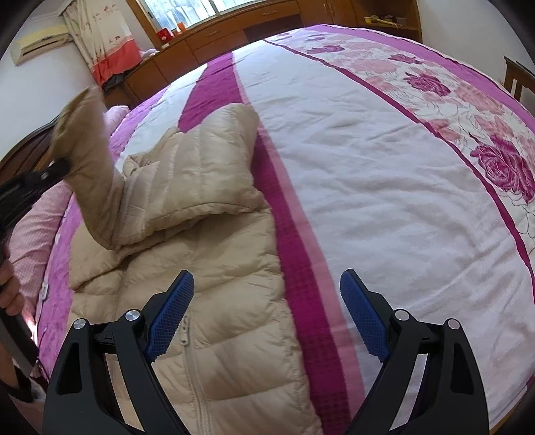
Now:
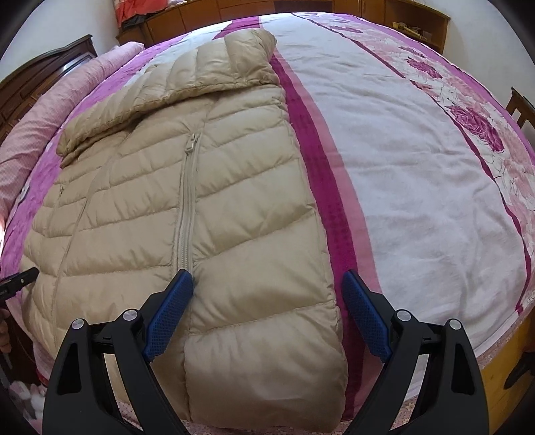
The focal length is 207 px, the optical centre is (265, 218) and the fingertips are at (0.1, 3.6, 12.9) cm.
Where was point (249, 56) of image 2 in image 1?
[228, 163]
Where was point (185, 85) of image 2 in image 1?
[166, 210]
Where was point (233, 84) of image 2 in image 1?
[215, 213]
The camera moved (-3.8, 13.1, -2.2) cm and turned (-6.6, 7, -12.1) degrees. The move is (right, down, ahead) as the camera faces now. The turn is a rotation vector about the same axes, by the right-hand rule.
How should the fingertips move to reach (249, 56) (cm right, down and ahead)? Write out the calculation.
Match in image 1: (228, 163)
Lens distortion: too large to triangulate
Depth ~ 20.4 cm
Right of the camera ~ -2.1 cm
Down from the camera ~ -20.9 cm
From the fingertips = (right, down, depth) - fingertips = (-2.1, -20.9, 20.4) - (0.1, 3.6, 12.9) = (-2.2, -24.5, 7.5) cm
Would closing now pinch that exact spot? no
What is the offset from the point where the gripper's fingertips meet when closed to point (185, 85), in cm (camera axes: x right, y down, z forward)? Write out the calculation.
Match in image 1: (166, 210)
Lens distortion: too large to triangulate
Depth ~ 21.0 cm
Right of the camera ~ -10.3 cm
Down from the camera ~ -17.1 cm
From the fingertips = (right, down, depth) - fingertips = (-10.3, -17.1, 21.0) - (0.1, 3.6, 12.9) = (-10.4, -20.7, 8.1) cm
Would closing now pinch that exact spot? no
